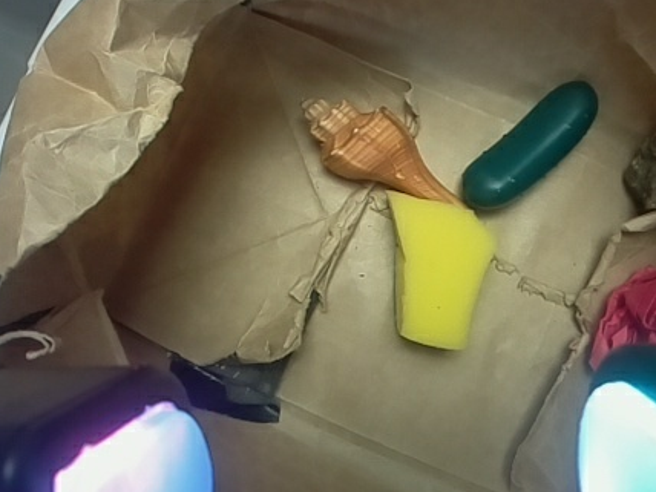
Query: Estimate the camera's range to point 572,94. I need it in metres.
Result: Point 572,94 has a depth from the camera of 0.208 metres.
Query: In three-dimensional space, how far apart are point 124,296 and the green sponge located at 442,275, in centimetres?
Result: Going straight from point 124,296 to the green sponge located at 442,275 covers 13.8 centimetres.
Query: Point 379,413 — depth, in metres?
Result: Point 379,413 lies at roughly 0.216 metres from the camera.
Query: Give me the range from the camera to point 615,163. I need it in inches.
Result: The depth of point 615,163 is 8.5 inches.
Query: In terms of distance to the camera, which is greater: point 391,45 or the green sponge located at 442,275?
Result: Out of point 391,45 and the green sponge located at 442,275, the one further from the camera is point 391,45.
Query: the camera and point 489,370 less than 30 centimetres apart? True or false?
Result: true
